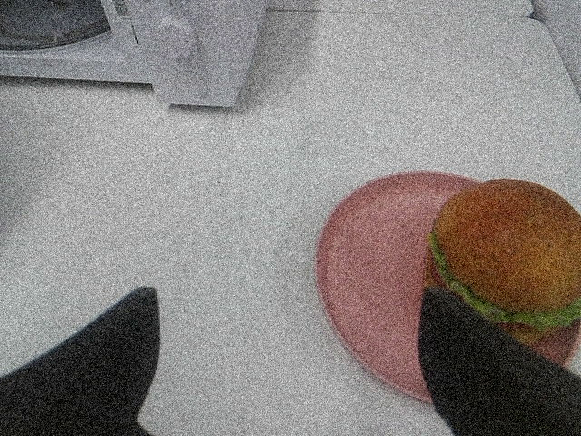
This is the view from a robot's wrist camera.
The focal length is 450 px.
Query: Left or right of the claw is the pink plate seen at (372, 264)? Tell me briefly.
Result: From what I can see, right.
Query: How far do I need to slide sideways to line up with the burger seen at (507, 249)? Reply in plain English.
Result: 13.8 cm to the right to line up with the burger seen at (507, 249).
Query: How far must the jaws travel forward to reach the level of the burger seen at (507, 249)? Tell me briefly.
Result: Estimated 14.9 cm.
